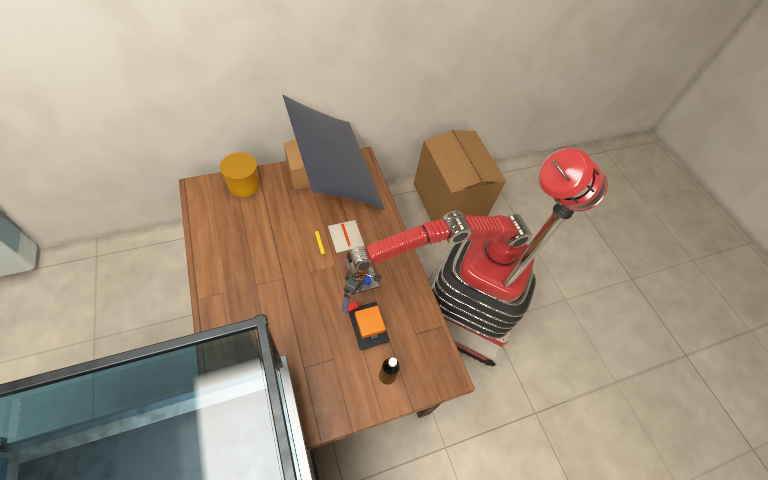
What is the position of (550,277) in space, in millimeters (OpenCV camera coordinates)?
(1219, 275, 2999)

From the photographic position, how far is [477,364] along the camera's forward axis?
8.522 feet

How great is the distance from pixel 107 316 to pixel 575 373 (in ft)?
9.730

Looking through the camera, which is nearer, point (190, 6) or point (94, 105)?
point (190, 6)

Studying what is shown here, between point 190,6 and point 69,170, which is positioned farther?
point 69,170

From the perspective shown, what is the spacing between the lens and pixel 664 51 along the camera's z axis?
3.123 m

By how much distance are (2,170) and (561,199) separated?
2750 millimetres

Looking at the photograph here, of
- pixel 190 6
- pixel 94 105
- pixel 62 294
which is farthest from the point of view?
pixel 62 294

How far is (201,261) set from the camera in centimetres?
197.1

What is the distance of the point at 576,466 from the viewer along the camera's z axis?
7.664 ft

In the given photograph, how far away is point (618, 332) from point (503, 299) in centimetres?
134.8

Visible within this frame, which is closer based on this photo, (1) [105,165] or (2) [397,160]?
(1) [105,165]

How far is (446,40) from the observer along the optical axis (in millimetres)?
2404

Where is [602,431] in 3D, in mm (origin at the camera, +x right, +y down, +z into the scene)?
(1309, 1147, 2453)

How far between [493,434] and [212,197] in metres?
2.071

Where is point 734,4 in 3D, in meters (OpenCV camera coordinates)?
(2.519, -1.692, 2.943)

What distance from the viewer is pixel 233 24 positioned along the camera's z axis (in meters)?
1.943

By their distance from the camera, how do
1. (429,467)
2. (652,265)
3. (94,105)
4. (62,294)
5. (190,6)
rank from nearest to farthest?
(190,6) < (94,105) < (429,467) < (62,294) < (652,265)

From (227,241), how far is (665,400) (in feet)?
9.210

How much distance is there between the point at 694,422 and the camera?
2.535 metres

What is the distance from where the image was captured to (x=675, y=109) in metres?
3.758

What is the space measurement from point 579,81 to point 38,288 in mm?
3986

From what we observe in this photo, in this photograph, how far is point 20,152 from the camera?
2128 mm
